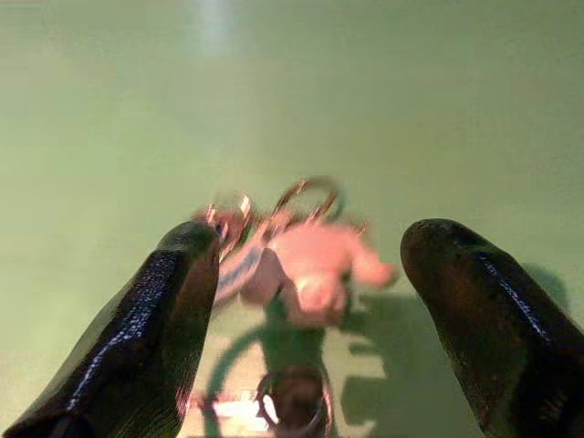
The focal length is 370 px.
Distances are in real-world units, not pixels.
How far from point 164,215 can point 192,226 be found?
8.0cm

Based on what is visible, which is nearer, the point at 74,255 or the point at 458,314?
the point at 458,314

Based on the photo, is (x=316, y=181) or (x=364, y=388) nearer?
(x=364, y=388)

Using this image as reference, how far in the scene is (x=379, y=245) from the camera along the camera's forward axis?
0.146 m

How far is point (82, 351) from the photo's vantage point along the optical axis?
59 mm

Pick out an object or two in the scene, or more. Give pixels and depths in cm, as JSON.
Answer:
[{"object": "keys", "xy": [301, 260], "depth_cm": 14.7}]

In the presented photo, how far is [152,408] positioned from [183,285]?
0.070ft

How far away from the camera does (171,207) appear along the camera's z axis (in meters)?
0.169

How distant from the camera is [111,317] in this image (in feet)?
0.206

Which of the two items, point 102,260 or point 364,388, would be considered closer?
point 364,388

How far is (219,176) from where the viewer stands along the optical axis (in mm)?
174

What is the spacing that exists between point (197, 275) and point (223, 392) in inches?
2.77

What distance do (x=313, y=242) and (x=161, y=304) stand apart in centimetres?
9.1

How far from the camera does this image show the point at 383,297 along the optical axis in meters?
0.137

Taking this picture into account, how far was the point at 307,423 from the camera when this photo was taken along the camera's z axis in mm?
122

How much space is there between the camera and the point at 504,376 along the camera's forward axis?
6.6 centimetres

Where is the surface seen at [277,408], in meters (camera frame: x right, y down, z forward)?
(-0.005, 0.066, 0.126)

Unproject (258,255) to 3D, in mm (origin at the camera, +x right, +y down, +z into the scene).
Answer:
(-14, 16, 151)
